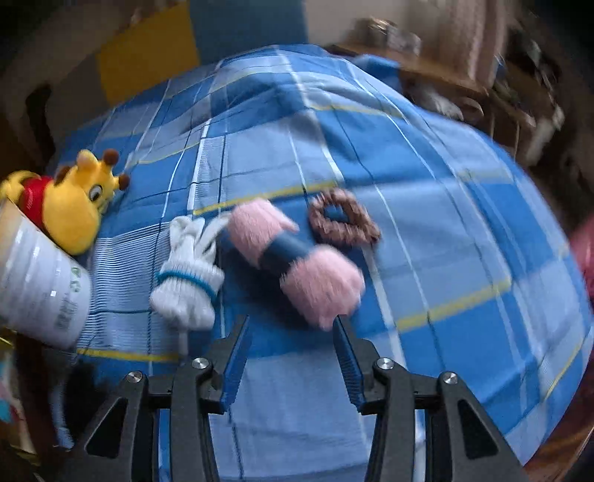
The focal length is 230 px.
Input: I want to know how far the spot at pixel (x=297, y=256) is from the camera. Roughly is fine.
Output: 16 centimeters
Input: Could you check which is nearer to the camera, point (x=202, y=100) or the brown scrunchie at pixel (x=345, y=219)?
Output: The brown scrunchie at pixel (x=345, y=219)
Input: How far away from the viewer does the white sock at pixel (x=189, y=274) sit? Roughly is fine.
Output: 15 centimeters
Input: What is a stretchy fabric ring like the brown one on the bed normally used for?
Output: It is normally used for tying back hair.
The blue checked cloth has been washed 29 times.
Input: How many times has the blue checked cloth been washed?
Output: The blue checked cloth has been washed 29 times.
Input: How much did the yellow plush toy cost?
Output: I can't tell the plush toy's price from the photo.
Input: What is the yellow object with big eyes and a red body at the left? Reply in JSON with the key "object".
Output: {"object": "plush toy"}
